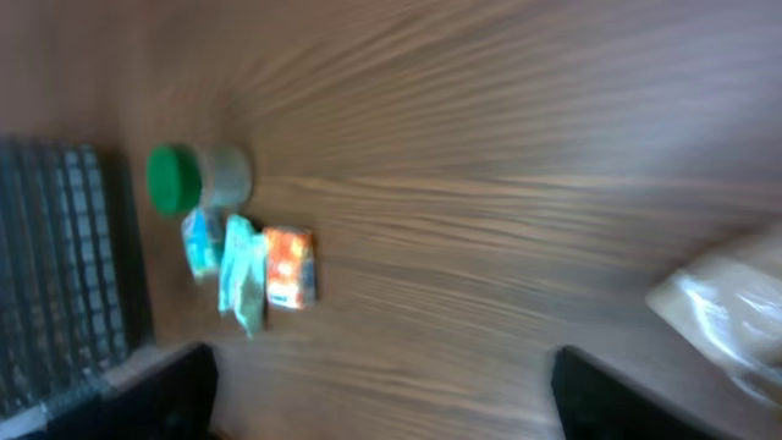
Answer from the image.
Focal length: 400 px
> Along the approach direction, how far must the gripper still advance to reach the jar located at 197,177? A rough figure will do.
11 in
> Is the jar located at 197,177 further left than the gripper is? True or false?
True
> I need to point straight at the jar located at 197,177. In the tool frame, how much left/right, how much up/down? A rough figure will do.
7 in to the left, then 2 in down
